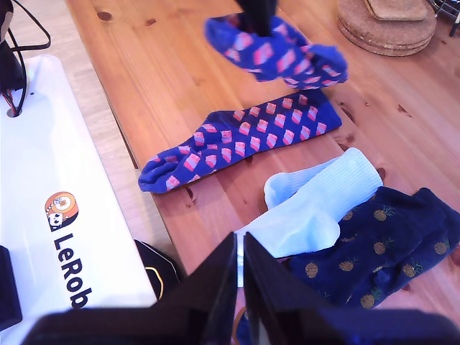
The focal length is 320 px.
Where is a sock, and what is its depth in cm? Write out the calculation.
Pixel: (228, 136)
Endpoints: (142, 169), (328, 101)
Size in pixels = sqrt((328 - 142)**2 + (169 - 101)**2) = 198 px
Actual size ~ 29.4 cm
Depth = focal length * actual size / size in pixels = 320 * 29.4 / 198 = 47.5 cm
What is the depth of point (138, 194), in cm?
127.2
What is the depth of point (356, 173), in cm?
42.9
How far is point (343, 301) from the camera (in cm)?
33.5
